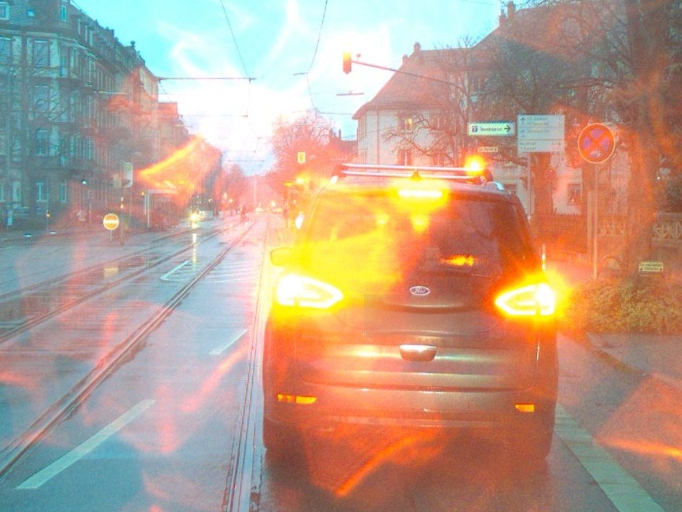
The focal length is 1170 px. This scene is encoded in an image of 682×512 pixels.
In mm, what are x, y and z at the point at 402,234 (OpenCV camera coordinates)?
(355, -116, 6694)

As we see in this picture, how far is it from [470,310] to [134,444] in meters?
2.52

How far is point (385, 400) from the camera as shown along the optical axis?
6.65 m

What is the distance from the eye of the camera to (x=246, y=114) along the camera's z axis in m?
48.9

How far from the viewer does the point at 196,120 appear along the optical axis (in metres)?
48.8

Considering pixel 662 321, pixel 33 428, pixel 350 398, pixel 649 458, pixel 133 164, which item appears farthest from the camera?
pixel 133 164

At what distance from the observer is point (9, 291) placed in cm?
2273

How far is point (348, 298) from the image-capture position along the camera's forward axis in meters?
6.77

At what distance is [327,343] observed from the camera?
22.1 feet

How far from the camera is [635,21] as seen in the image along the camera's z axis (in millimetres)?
16083

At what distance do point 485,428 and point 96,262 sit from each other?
141 ft

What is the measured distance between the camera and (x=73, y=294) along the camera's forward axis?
48.1 metres

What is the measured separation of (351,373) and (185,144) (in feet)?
140

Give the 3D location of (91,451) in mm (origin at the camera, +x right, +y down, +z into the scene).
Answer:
(-1597, 1191, 7586)

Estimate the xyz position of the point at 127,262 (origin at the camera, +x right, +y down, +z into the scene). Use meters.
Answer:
(-8.81, 0.22, 48.59)

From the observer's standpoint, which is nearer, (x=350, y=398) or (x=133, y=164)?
(x=350, y=398)

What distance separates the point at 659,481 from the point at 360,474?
190cm

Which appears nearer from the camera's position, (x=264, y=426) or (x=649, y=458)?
(x=264, y=426)

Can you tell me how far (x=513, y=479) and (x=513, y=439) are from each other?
8.3 inches

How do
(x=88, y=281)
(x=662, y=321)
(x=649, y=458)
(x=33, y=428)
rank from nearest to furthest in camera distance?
(x=649, y=458)
(x=33, y=428)
(x=662, y=321)
(x=88, y=281)

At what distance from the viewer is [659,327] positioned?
50.8 feet

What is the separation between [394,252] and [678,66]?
15.0 m

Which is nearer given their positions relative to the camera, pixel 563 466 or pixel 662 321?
pixel 563 466
